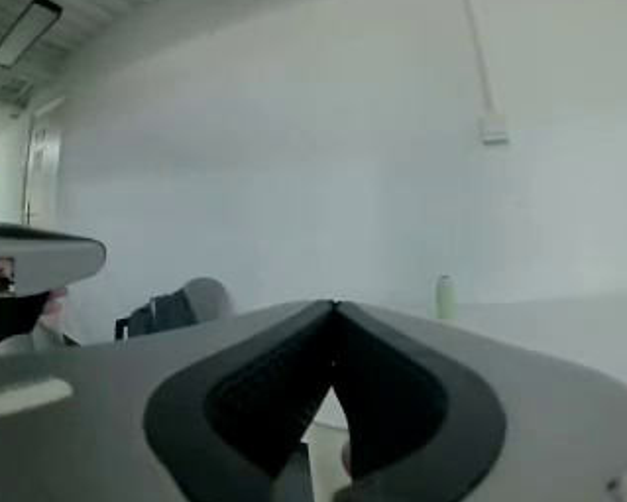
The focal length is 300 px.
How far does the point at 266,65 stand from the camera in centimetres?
112.4

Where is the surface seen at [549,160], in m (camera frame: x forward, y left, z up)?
(0.762, -0.769, 0.244)

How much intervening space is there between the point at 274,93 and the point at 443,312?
1051 mm

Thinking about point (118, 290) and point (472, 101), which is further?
point (118, 290)

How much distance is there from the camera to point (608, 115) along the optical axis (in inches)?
25.28

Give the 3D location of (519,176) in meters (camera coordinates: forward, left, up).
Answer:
(0.812, -0.672, 0.205)

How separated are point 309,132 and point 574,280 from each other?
109.0 centimetres

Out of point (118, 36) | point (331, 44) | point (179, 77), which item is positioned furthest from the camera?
point (118, 36)

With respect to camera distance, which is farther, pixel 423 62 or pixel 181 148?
pixel 181 148

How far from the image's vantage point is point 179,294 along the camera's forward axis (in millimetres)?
1371

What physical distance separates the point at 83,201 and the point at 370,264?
2.011 metres

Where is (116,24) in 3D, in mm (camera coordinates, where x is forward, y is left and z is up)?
(1618, 1607, 1603)

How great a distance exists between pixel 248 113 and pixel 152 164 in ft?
2.234

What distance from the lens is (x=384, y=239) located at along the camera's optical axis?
1.027 meters

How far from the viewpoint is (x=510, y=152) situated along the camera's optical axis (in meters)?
0.810

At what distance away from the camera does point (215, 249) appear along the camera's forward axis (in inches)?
52.84

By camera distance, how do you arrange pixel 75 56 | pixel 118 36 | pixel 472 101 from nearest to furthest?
pixel 472 101 < pixel 118 36 < pixel 75 56

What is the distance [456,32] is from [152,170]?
161.6 cm

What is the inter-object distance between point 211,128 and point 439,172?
3.404ft

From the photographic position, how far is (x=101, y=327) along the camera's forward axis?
1869 millimetres

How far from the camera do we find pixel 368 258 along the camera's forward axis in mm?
1060

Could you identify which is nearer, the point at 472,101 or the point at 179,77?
the point at 472,101

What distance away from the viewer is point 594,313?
653mm
